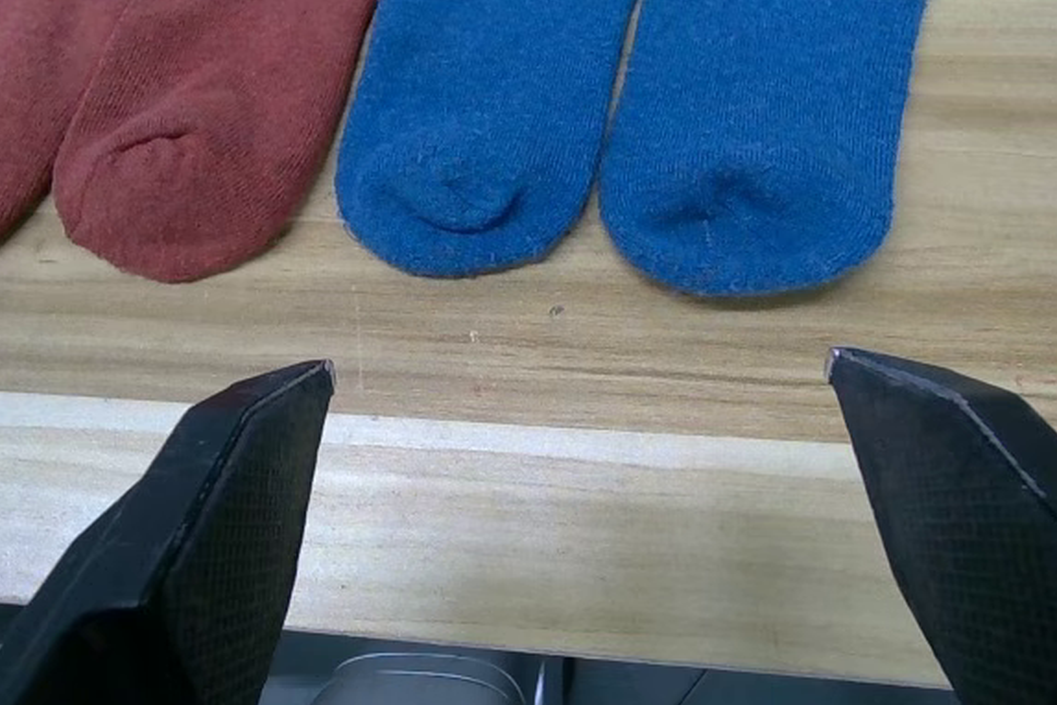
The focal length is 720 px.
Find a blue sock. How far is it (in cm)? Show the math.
Position in the image: (751, 155)
Edges: (632, 55), (902, 105)
Size in pixels = √((902 − 632)² + (105 − 55)²) = 275 px
Physical size ≈ 7.6 cm
Distance from the camera = focal length × physical size / size in pixels = 720 × 7.6 / 275 = 19.9 cm
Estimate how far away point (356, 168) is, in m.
0.196
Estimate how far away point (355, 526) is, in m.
0.170
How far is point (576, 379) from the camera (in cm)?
17.9
